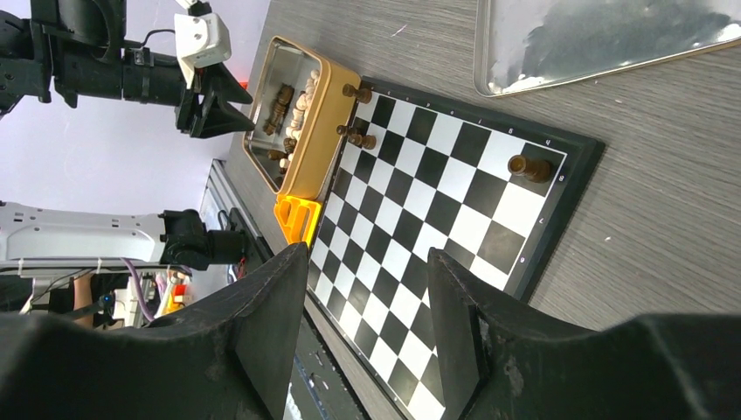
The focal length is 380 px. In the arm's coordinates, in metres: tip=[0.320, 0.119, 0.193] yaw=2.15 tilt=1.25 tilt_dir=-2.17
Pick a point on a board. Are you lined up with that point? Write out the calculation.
Board: pixel (438, 201)
Where the gripper would land if lowered straight down: (561, 267)
Error right in the image ≈ -0.096 m
Error up in the image ≈ 0.059 m
Image right, in the arm's axes = (cos(yaw), sin(yaw)) = (cos(2.15), sin(2.15)) = (-0.547, 0.837)
Image up, in the arm's axes = (-sin(yaw), cos(yaw)) = (-0.837, -0.547)
Move = error right × image right + error up × image up = -0.096 × (-0.547, 0.837) + 0.059 × (-0.837, -0.547) = (0.003, -0.113) m
Goal = tip + move = (0.320, 0.119) + (0.003, -0.113) = (0.323, 0.006) m
Length of the move = √(0.003² + (-0.113)²) = 0.113 m
Lined up (within 0.02 m)? 0.113 ≥ 0.02, so no
